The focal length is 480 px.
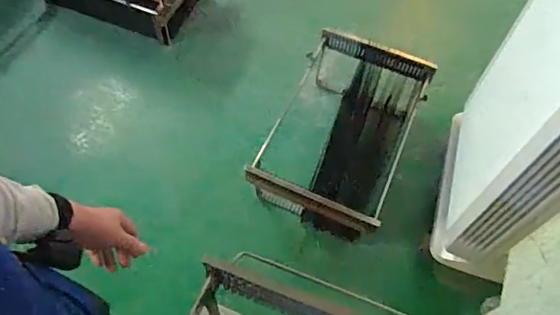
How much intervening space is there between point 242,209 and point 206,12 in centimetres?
92.2

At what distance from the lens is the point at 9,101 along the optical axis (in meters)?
1.881

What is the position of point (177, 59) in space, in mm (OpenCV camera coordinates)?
(-432, -409, 2003)

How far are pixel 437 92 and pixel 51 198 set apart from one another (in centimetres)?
184.3

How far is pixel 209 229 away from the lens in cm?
170.1

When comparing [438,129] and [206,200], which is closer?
[206,200]

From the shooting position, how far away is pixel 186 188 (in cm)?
178.4

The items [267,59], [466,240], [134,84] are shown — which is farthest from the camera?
[267,59]

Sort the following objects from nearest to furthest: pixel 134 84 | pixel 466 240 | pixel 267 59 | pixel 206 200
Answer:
pixel 466 240, pixel 206 200, pixel 134 84, pixel 267 59

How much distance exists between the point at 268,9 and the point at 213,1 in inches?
11.43

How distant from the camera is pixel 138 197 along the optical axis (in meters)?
1.755

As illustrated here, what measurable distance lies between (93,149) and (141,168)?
0.655 feet

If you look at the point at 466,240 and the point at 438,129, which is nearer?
the point at 466,240

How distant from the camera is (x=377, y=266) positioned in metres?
1.657

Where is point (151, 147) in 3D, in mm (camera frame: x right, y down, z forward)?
(-500, -38, 1854)

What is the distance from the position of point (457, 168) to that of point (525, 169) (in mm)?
551

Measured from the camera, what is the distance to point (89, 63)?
2003 mm

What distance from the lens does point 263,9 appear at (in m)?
2.255

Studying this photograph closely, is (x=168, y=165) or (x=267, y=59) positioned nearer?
(x=168, y=165)

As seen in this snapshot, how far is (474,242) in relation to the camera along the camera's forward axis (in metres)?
1.378

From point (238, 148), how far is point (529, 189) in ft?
3.565

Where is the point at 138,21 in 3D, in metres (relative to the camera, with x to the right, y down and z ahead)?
(-0.584, -0.562, 1.976)

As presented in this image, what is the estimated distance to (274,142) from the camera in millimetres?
1860
